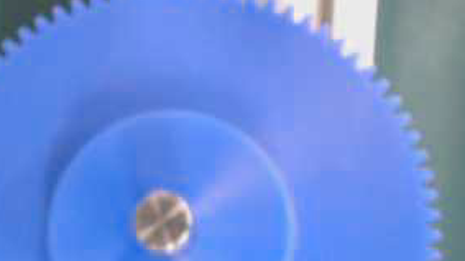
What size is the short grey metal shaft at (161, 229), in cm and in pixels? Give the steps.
True size ≈ 1.2 cm
Opposite edges: (158, 253), (167, 191)
Size in the image = √((167 − 158)² + (253 − 191)²) = 63 px
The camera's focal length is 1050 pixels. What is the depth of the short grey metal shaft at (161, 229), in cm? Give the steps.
Distance = focal length × true size ÷ size in the image = 1050 × 1.2 ÷ 63 = 20.0 cm
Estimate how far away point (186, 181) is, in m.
0.218
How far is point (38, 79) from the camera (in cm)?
22.8
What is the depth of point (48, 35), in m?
0.230
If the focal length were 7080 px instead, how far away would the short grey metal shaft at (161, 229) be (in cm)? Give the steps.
Distance = focal length × true size ÷ size in the image = 7080 × 1.2 ÷ 63 = 134.9 cm
